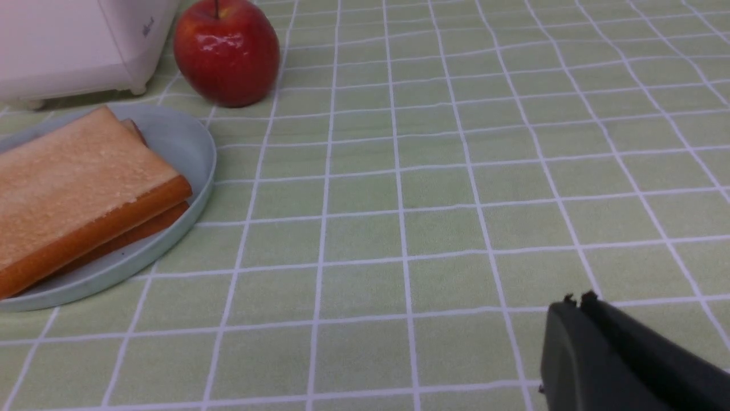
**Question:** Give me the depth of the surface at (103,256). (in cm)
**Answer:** 30.4 centimetres

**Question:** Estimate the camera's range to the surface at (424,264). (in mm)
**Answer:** 279 millimetres

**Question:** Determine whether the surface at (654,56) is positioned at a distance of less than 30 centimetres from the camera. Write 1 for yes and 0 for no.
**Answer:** 0

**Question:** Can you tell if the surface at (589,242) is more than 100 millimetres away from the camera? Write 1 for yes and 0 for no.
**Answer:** 1

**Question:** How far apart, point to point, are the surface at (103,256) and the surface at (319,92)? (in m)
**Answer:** 0.208 metres

